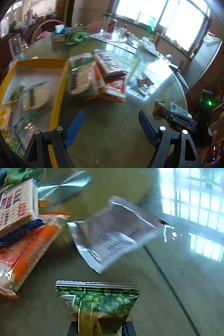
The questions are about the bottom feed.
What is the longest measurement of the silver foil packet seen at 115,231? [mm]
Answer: 77 mm
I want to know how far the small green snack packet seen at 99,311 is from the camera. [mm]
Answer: 108 mm
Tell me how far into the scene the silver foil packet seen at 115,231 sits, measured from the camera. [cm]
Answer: 18.5 cm
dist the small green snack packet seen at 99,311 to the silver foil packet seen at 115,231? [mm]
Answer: 101 mm
